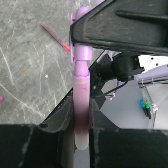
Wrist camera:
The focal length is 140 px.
Q: I'd like the distance from the camera to the lilac-pink pen near (81, 116).
Options: 11.9 cm | 7.4 cm
A: 11.9 cm
Q: Along the viewing direction, how far away is the point at (62, 27)?
Options: 22.6 cm | 6.7 cm | 41.3 cm | 12.3 cm
A: 41.3 cm
Q: What's the z-distance of the salmon pink pen near (56, 36) from the camera?
Options: 9.5 cm | 4.8 cm | 19.0 cm | 38.0 cm
A: 38.0 cm
Q: In terms of distance to the camera, which is greater: the point at (117, 81) or the point at (6, 45)?
Options: the point at (117, 81) | the point at (6, 45)
A: the point at (117, 81)
